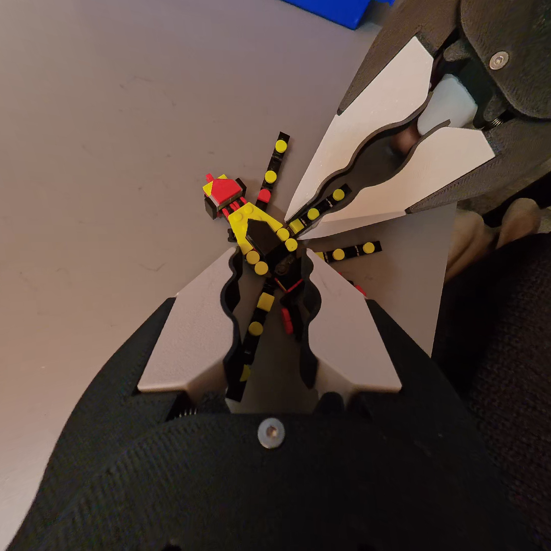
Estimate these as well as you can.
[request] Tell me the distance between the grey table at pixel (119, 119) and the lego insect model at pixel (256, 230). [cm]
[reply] 12.4
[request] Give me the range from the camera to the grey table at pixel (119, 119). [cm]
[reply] 15.6
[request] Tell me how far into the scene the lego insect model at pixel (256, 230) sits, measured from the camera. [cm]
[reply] 13.5
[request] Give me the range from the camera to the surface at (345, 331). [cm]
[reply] 8.0
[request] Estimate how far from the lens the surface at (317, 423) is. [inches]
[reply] 2.0
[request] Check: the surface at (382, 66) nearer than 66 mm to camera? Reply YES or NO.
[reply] NO
